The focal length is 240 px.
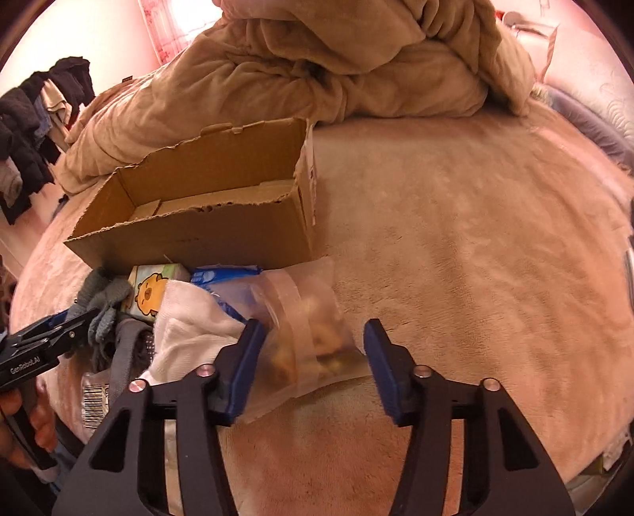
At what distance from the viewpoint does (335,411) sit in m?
0.113

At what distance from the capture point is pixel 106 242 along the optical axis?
0.482ft

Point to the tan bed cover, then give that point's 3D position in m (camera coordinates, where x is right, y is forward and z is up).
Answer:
(475, 237), at (0.127, 0.161, 0.018)

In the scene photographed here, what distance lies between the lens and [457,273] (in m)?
0.146

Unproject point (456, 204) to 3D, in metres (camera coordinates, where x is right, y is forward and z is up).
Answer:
(0.127, 0.187, 0.050)

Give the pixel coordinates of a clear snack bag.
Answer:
(312, 333)

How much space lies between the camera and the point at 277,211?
126mm

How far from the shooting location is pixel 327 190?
223 mm

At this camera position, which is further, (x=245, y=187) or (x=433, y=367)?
(x=245, y=187)

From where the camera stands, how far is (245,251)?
15.4cm

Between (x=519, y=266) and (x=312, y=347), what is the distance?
0.167 metres

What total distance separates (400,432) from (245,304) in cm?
10.5

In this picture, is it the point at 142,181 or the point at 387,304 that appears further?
the point at 142,181

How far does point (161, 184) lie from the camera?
241 millimetres

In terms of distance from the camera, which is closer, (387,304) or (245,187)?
(387,304)

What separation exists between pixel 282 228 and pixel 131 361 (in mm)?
128

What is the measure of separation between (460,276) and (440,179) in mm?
117

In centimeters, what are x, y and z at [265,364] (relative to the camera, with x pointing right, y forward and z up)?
(-2.2, 10.5, -4.8)

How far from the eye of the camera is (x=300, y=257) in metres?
0.159
